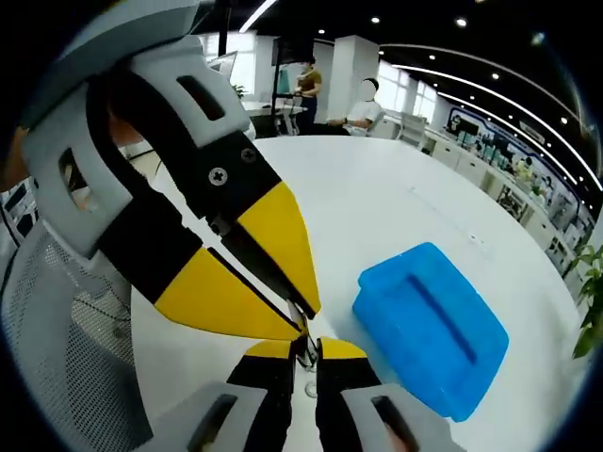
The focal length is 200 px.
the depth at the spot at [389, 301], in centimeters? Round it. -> 20cm.
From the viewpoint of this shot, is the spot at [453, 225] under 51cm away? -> Yes.
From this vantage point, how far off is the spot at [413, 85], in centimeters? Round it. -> 333cm.
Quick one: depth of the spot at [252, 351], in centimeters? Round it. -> 8cm.
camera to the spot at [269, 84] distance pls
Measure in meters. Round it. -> 3.01m.
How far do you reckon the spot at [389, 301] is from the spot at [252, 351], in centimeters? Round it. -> 17cm.
